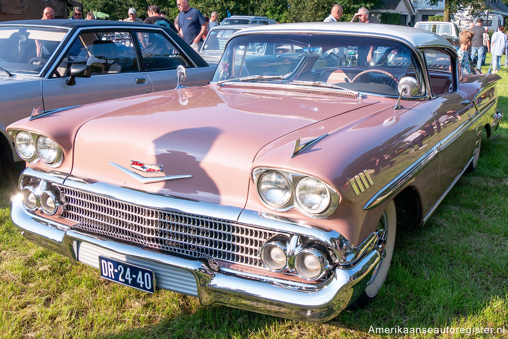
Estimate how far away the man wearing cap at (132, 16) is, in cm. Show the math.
Opposite edges: (123, 20), (143, 20)
Actual size ≈ 39.7 cm
Size in the image = 143 − 123 = 20 px
Focal length ≈ 420 px
Depth = focal length × actual size / size in the image = 420 × 39.7 / 20 = 833.7 cm
